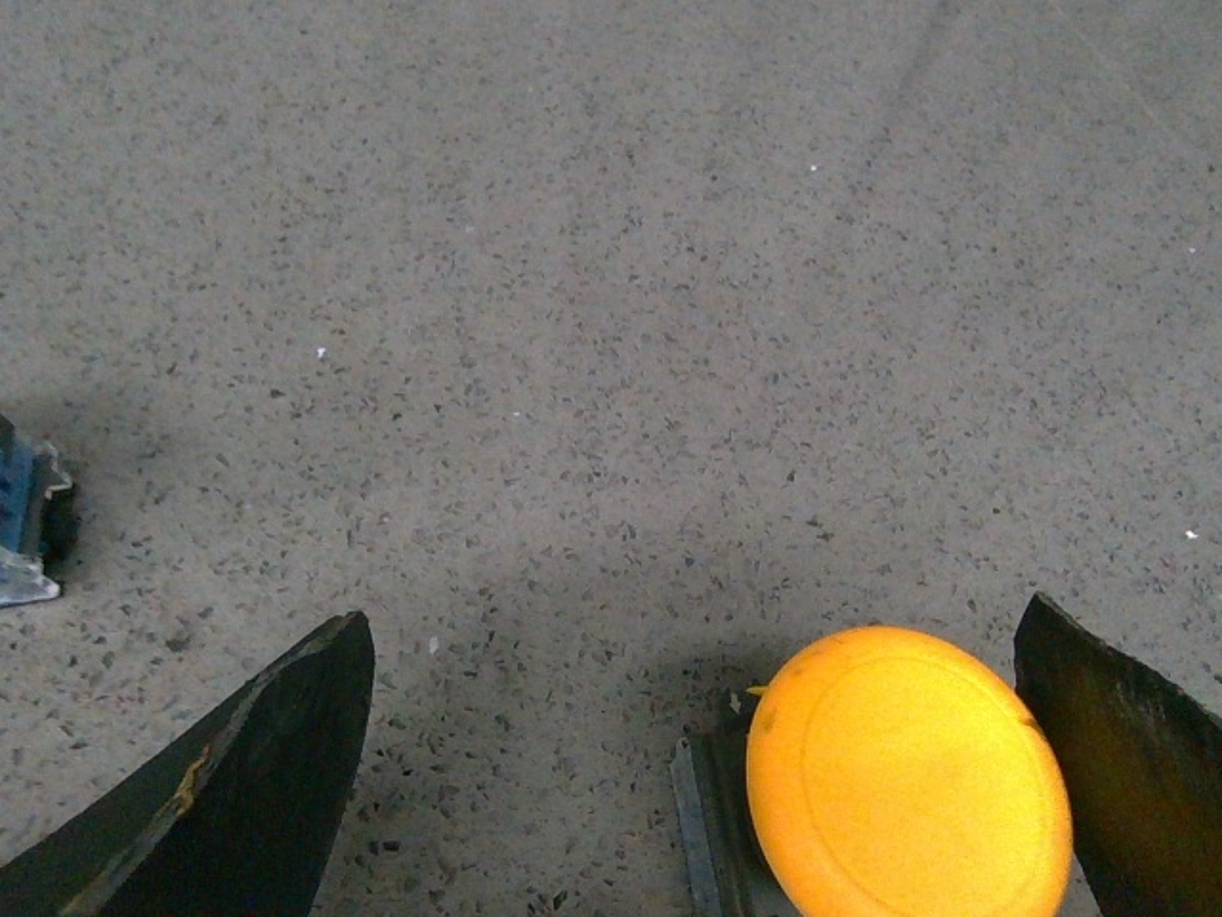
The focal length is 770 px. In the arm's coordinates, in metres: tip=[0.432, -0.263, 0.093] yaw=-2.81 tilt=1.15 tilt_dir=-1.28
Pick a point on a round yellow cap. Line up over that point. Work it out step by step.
Round yellow cap: pixel (907, 774)
Where the gripper would land: (612, 757)
Offset right in the picture ≈ 0.023 m
Offset up in the picture ≈ -0.020 m
Picture right, in the arm's axes = (cos(yaw), sin(yaw)) = (cos(-2.81), sin(-2.81)) = (-0.946, -0.326)
Picture up, in the arm's axes = (-sin(yaw), cos(yaw)) = (0.326, -0.946)
Move = offset right × picture right + offset up × picture up = 0.023 × (-0.946, -0.326) + (-0.020) × (0.326, -0.946) = (-0.028, 0.011) m
New position = tip + move = (0.432, -0.263) + (-0.028, 0.011) = (0.404, -0.252) m
Distance to move = √((-0.028)² + 0.011²) = 0.030 m
Lined up before moving (within 0.02 m)? 0.030 ≥ 0.02, so no
